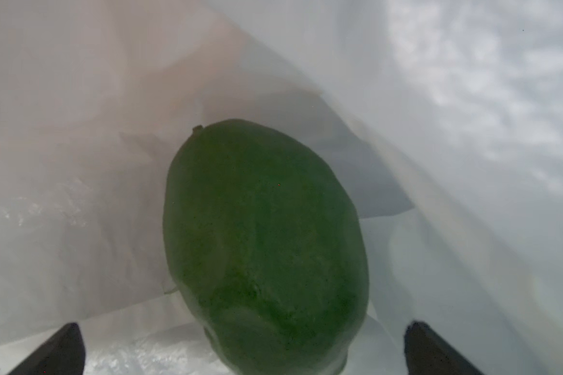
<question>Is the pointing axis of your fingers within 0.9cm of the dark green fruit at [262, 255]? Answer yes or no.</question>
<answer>no</answer>
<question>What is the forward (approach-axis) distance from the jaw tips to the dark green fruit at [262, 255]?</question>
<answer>Approximately 0.5in.</answer>
